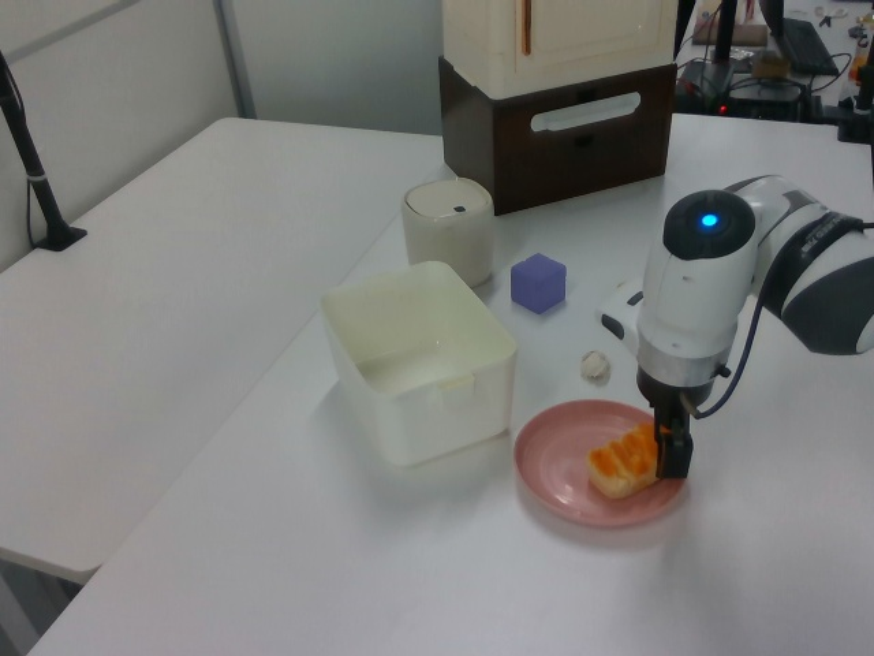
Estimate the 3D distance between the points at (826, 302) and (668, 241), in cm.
13.4
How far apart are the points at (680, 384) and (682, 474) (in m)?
0.127
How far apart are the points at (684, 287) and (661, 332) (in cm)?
7.3
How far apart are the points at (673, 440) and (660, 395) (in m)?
0.050
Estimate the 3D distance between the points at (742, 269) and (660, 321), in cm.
9.0
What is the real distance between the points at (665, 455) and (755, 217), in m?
0.273
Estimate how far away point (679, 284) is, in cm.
67.4
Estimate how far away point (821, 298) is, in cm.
66.7
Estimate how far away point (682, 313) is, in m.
0.694
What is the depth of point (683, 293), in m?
0.677
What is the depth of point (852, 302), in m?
0.652
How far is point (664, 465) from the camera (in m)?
0.842
